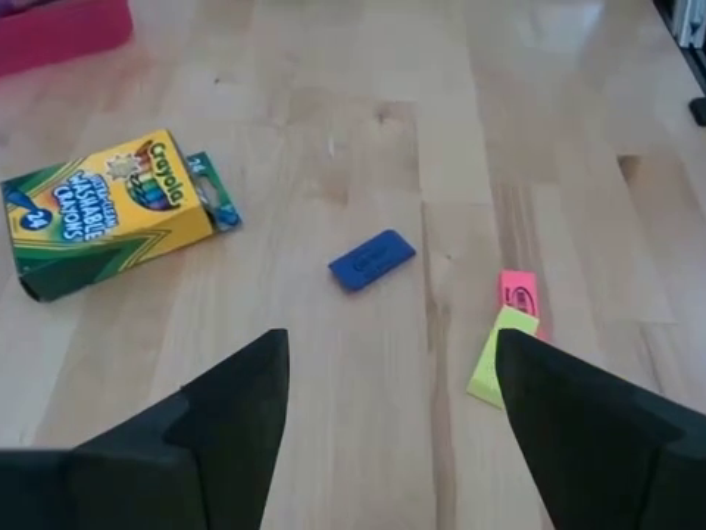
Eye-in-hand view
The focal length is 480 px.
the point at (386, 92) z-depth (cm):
36
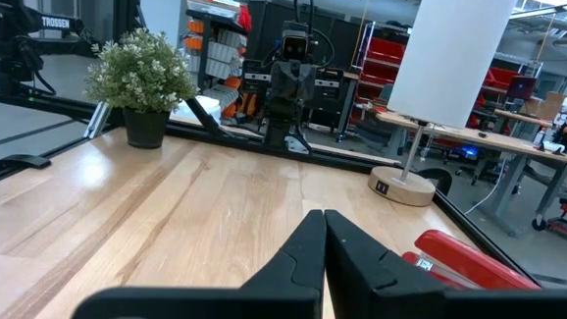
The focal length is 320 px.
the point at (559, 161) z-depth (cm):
267
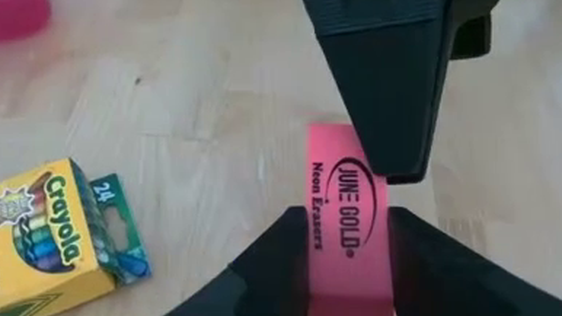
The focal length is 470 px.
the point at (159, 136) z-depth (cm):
30
